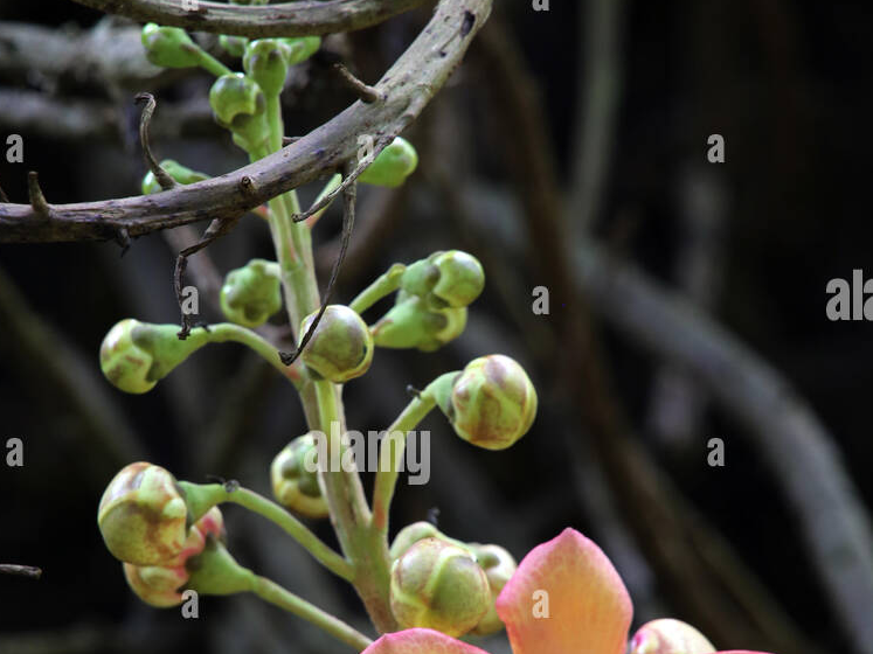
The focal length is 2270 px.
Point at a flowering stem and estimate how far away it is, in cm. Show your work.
Position in the image: (327, 404)
Endpoints: (269, 103), (381, 628)
Apparent size = √((381 - 269)² + (628 - 103)²) = 537 px
True size ≈ 9.0 cm
Distance from the camera = focal length × true size / apparent size = 2270 × 9.0 / 537 = 38.0 cm
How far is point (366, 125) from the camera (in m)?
0.33
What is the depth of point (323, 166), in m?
0.32
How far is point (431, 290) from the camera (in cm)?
37.7
